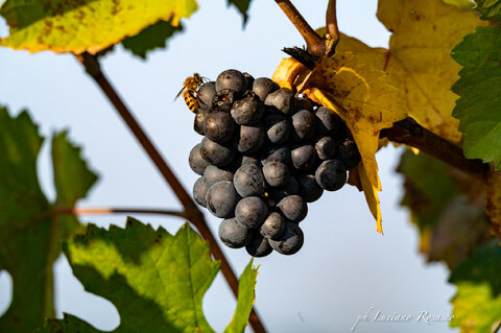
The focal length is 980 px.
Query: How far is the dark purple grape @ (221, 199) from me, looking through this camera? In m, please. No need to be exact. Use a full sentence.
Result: The picture puts the dark purple grape @ (221, 199) at a depth of 0.36m.
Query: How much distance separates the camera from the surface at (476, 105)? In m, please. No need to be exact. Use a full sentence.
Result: The surface at (476, 105) has a depth from the camera of 0.38m.
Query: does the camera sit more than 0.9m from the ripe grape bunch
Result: no
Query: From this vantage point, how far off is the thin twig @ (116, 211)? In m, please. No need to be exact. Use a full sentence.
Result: The picture puts the thin twig @ (116, 211) at a depth of 0.49m.
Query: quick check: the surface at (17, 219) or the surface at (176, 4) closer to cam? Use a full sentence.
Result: The nearer to the camera, of the surface at (17, 219) and the surface at (176, 4), is the surface at (176, 4).
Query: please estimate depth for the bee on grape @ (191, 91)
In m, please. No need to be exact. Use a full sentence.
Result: The bee on grape @ (191, 91) lies at roughly 0.38m from the camera.
